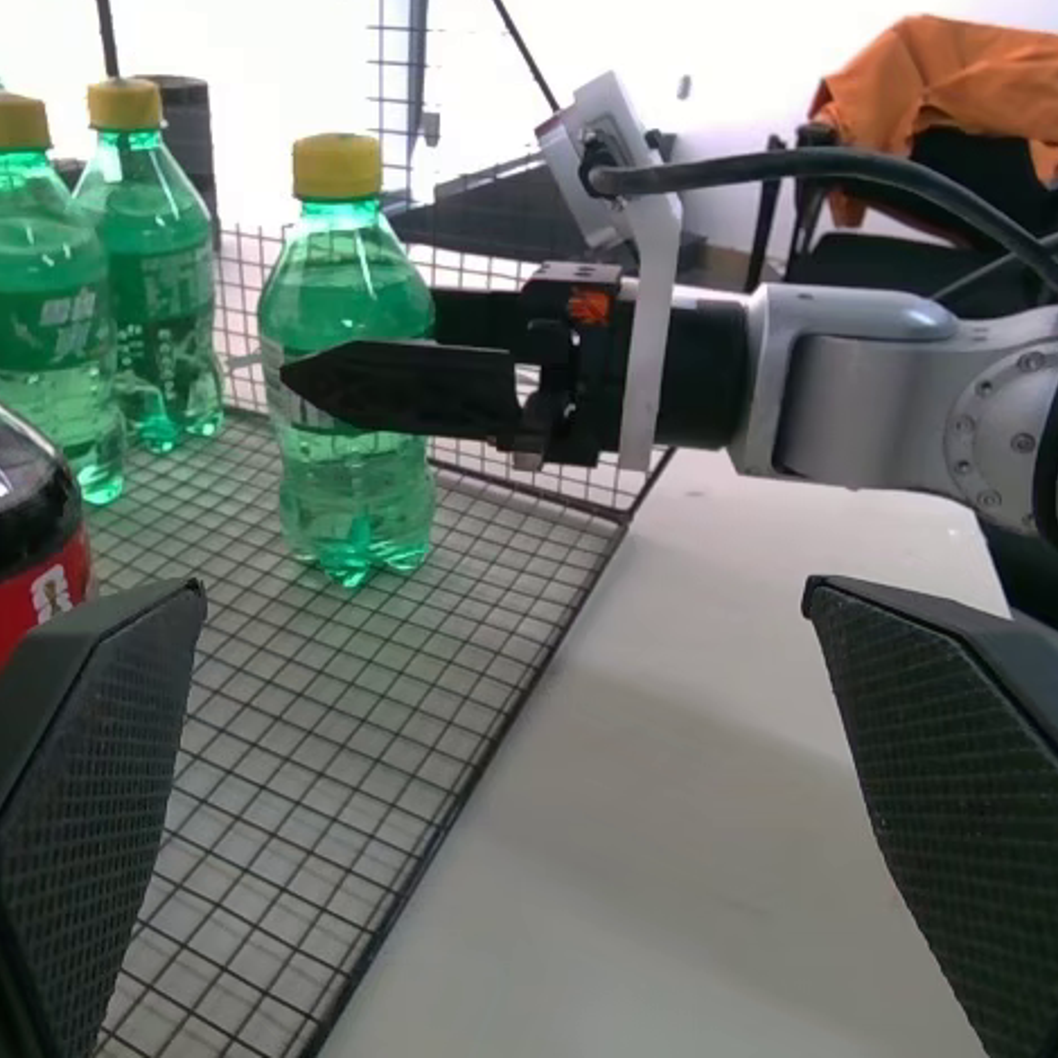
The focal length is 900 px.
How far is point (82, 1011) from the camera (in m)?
0.069
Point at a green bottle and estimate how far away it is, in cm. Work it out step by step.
Position in the image: (350, 486)
Endpoints: (343, 136), (348, 585)
Span in pixels = sqrt((348 - 343)^2 + (585 - 136)^2) = 449 px
Real span ≈ 16.1 cm
Depth = focal length * real span / span in pixels = 900 * 16.1 / 449 = 32.3 cm
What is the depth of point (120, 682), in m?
0.078
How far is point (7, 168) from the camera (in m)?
0.304
